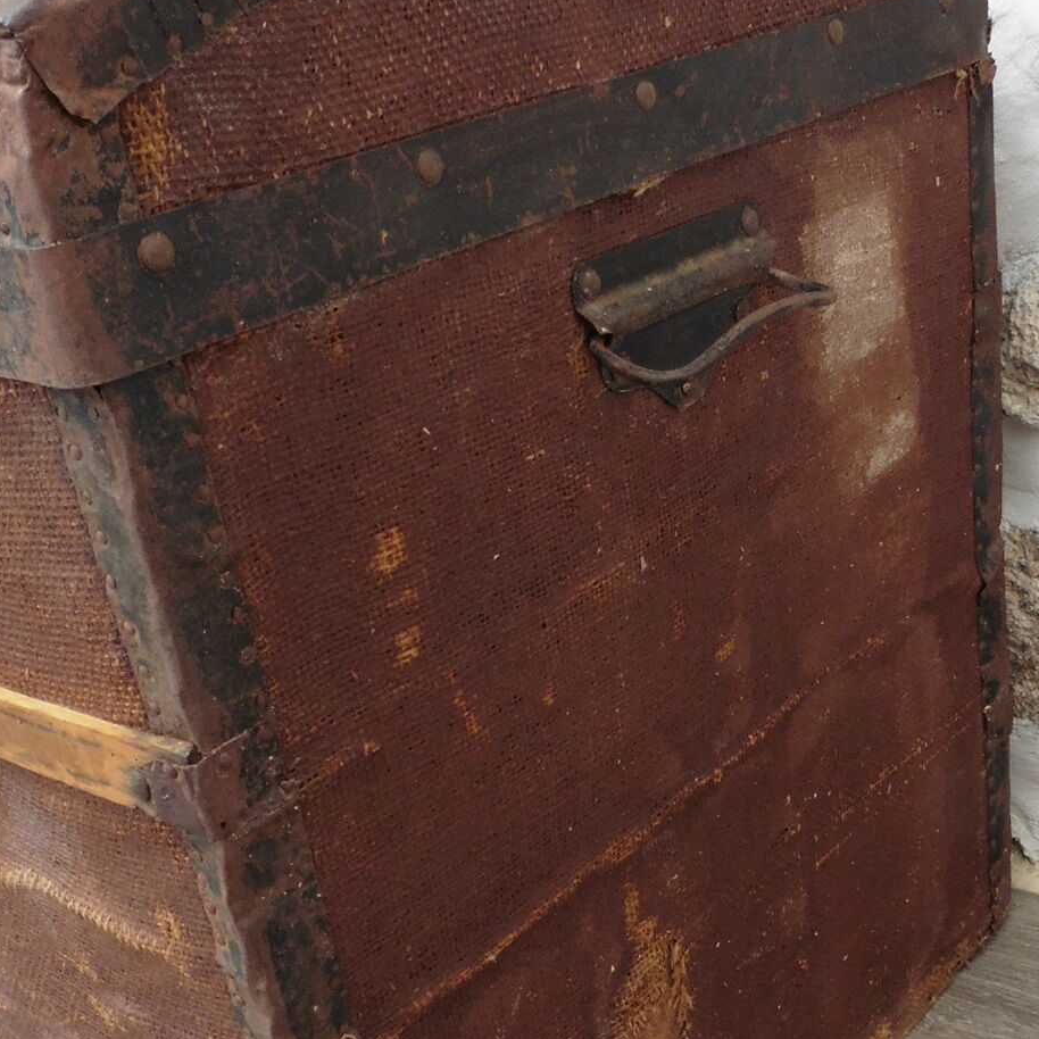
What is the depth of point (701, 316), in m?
0.586
